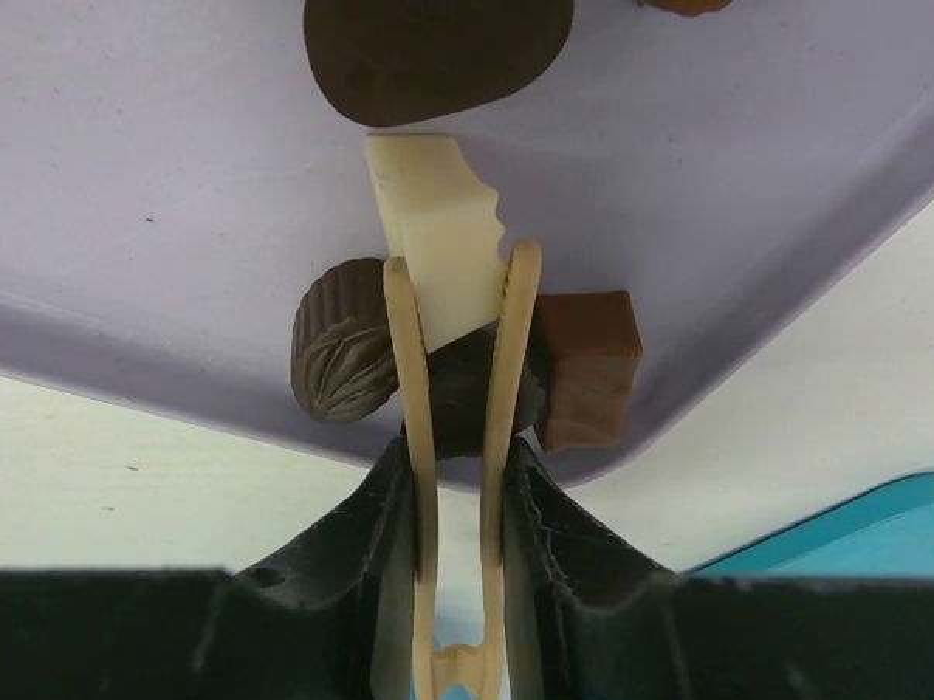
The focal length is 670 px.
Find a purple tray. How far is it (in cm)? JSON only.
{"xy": [95, 197], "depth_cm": 11.3}
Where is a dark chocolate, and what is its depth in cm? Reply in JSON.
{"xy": [346, 372], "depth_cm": 12.6}
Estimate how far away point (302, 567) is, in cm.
7.7
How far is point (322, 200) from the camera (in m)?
0.12
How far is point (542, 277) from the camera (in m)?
0.14
